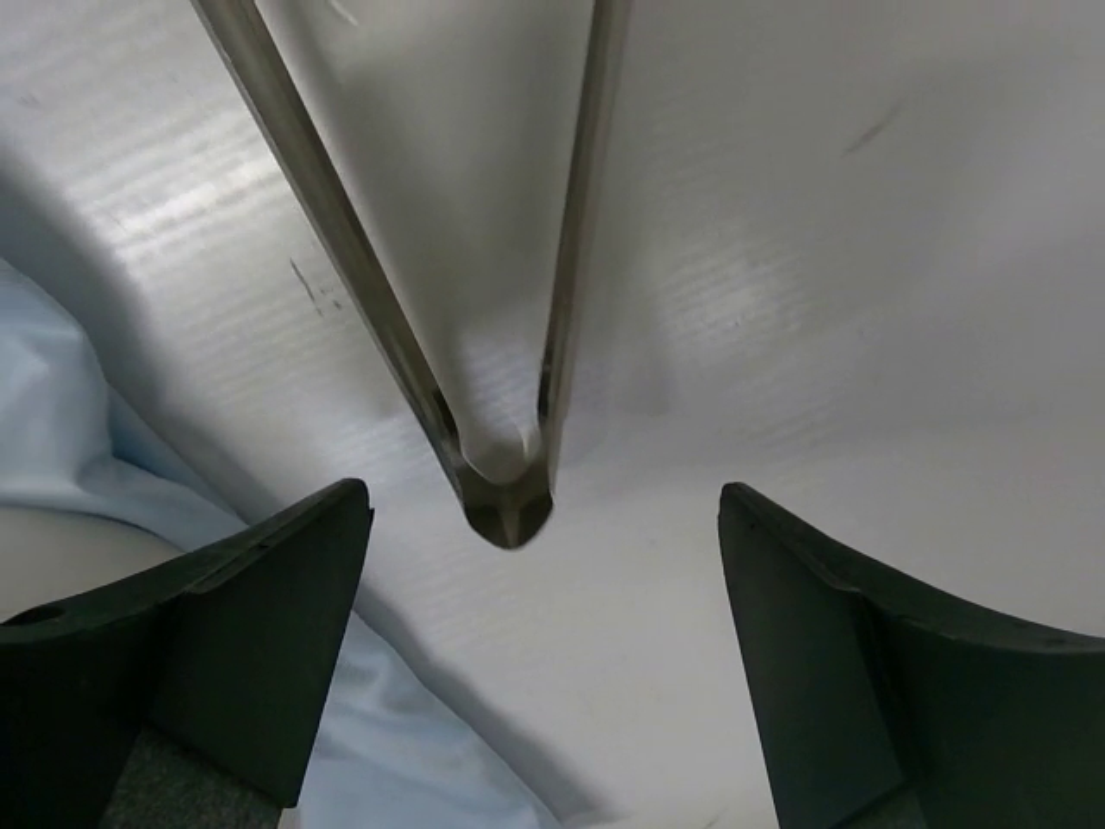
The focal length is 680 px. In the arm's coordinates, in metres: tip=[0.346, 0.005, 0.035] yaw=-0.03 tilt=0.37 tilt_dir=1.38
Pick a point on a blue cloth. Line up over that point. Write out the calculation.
Blue cloth: pixel (397, 760)
Where the gripper would land: (539, 441)
Offset right in the image: about -0.048 m
Offset up in the image: about -0.110 m
Image right, in the arm's axes = (cos(yaw), sin(yaw)) = (cos(-0.03), sin(-0.03)) = (1.000, -0.030)
Image up, in the arm's axes = (-sin(yaw), cos(yaw)) = (0.030, 1.000)
Move = offset right * image right + offset up * image up = -0.048 * (1.000, -0.030) + (-0.110) * (0.030, 1.000) = (-0.051, -0.109) m
Target = tip + move = (0.346, 0.005) + (-0.051, -0.109) = (0.295, -0.104) m
Length of the move = sqrt((-0.051)^2 + (-0.109)^2) = 0.120 m
Lined up already (within 0.02 m)? 0.120 >= 0.02, so no
